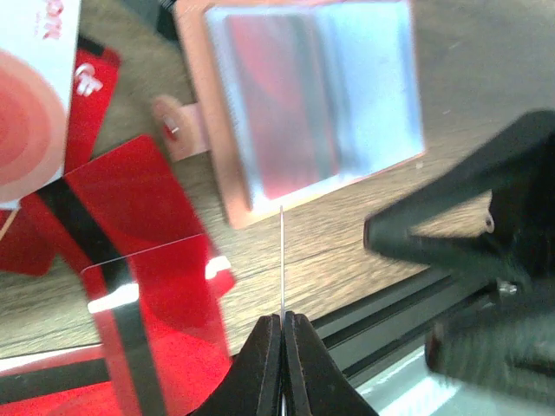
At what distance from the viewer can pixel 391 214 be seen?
4.54 inches

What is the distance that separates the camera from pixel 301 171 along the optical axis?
0.179 m

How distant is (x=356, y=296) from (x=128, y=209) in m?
0.155

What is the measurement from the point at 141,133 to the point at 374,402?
0.241 metres

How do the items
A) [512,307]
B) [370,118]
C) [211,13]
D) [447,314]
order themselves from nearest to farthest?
[512,307] → [211,13] → [370,118] → [447,314]

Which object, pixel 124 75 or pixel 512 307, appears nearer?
pixel 512 307

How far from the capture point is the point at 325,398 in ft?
0.176

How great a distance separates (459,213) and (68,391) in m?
0.291

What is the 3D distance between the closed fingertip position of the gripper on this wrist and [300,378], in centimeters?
3.5

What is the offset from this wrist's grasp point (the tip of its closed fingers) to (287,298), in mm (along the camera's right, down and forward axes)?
(3, 16, 101)

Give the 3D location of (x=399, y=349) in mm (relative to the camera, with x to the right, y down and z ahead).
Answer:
(91, 106, 259)

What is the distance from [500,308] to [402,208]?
4.9 cm

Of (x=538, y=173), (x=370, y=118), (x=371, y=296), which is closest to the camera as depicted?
(x=538, y=173)

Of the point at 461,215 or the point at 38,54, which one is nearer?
the point at 38,54

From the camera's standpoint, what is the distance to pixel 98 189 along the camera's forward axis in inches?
5.29

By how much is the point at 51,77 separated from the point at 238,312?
0.433 feet

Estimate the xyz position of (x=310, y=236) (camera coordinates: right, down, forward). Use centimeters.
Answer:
(1.7, 1.5, 20.0)

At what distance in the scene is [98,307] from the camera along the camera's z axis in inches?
5.50

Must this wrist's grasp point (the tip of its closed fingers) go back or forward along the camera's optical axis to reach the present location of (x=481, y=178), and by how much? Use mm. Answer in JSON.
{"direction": "forward", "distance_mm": 18}

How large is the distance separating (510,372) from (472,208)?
25.5 cm

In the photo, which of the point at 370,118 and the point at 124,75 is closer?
the point at 124,75

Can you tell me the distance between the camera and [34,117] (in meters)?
0.120

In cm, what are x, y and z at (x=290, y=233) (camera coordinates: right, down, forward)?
(0.5, 1.3, 19.1)

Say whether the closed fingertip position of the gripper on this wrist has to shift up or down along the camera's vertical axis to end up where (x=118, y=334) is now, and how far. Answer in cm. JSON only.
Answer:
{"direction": "down", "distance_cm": 1.8}

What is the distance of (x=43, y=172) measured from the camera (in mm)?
123

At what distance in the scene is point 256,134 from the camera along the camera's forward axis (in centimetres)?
16.2

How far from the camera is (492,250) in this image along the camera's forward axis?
0.137m
